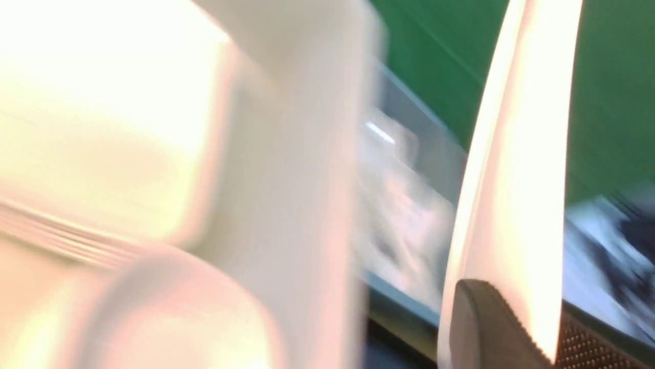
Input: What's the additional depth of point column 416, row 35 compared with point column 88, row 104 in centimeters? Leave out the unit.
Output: 23.0
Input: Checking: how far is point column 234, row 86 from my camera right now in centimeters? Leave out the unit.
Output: 41.8
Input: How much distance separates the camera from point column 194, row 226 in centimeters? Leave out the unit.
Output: 34.2
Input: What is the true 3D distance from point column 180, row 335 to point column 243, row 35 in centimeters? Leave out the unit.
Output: 29.6
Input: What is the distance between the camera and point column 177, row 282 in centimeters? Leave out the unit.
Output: 26.9
